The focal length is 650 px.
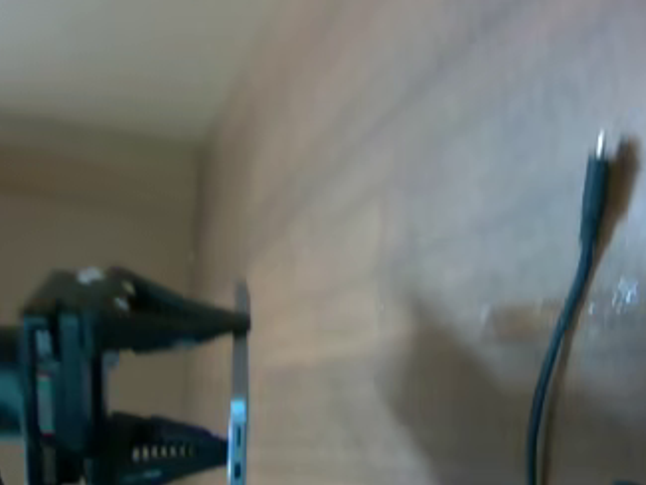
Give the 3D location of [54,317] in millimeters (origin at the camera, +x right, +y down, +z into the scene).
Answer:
(-116, 32, 274)

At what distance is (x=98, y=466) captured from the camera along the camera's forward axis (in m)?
0.300

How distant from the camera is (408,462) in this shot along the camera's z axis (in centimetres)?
35.5

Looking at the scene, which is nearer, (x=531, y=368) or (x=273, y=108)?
(x=531, y=368)

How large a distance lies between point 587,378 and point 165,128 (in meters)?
0.818

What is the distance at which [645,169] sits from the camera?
234mm

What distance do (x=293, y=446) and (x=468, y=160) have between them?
29.3cm

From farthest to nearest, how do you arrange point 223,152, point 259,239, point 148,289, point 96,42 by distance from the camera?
point 223,152 → point 96,42 → point 259,239 → point 148,289

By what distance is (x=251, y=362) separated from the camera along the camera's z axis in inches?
25.40

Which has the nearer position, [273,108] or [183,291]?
[273,108]

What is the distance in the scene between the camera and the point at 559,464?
0.831 ft

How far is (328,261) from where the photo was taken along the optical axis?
1.616 feet

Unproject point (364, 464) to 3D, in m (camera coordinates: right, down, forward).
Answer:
(0.026, 0.140, 0.402)

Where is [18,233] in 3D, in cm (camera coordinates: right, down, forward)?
(-43.6, -1.3, 91.0)

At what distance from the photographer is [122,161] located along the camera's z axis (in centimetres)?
97.6

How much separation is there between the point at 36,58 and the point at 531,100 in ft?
2.220

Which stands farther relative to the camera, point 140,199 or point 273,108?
point 140,199

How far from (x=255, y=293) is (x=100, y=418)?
0.371m

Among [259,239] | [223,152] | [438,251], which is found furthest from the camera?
[223,152]

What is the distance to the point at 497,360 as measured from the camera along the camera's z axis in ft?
0.968

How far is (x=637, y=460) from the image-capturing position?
0.221 meters

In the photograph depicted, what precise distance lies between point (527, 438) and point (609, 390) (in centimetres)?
4.7

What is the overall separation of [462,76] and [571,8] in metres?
0.079
